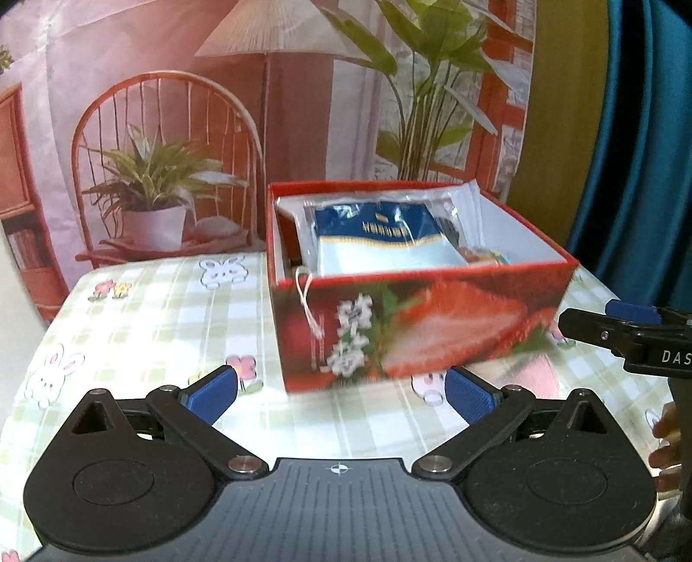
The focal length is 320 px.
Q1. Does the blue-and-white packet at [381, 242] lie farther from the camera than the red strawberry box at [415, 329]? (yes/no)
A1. yes

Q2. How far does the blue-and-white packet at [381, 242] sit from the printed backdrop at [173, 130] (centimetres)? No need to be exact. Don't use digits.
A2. thirty-nine centimetres

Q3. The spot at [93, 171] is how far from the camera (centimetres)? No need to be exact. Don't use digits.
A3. forty-three centimetres

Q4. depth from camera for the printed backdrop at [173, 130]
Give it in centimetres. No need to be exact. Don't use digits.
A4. forty-two centimetres

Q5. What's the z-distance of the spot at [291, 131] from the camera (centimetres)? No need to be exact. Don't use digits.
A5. forty-seven centimetres

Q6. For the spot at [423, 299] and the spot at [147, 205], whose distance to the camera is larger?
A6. the spot at [147, 205]

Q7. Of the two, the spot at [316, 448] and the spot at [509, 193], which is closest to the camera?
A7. the spot at [316, 448]

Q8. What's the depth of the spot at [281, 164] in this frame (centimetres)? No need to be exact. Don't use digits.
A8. fifty centimetres

